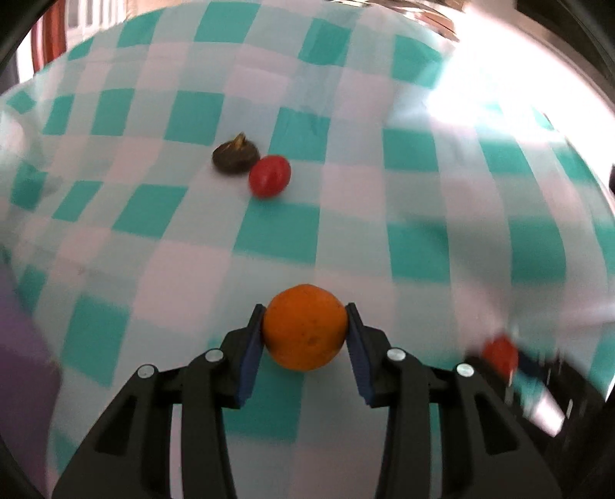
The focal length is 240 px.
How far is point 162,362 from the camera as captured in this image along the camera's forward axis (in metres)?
0.103

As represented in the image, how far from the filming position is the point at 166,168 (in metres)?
0.180

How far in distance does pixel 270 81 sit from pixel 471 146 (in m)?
0.206

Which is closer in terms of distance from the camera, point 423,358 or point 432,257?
point 423,358

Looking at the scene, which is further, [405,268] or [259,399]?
[405,268]

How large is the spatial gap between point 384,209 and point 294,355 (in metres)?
0.142

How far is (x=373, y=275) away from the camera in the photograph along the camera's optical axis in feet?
0.504

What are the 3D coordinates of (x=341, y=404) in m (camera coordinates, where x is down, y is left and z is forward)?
(0.081, -0.018, 0.107)

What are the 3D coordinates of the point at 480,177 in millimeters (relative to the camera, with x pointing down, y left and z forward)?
(-69, -159, 167)

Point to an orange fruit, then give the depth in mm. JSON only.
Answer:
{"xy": [304, 326], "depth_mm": 95}

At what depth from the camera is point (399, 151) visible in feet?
0.653

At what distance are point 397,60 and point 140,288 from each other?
0.284 m

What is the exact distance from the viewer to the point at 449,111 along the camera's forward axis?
18.0cm

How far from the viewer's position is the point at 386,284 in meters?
0.152

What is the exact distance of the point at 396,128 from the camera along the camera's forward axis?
7.84 inches

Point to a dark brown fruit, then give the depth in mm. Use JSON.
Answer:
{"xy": [234, 155], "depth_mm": 173}

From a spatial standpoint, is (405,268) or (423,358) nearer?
(423,358)

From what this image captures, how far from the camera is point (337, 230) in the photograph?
0.170m
